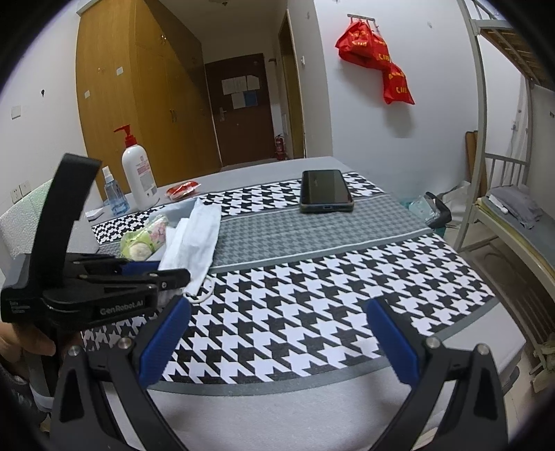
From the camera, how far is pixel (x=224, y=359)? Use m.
Maybe 0.131 m.
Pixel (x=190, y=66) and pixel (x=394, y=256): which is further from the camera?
Farther: pixel (x=190, y=66)
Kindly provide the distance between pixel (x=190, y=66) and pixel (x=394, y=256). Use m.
Around 3.302 m.
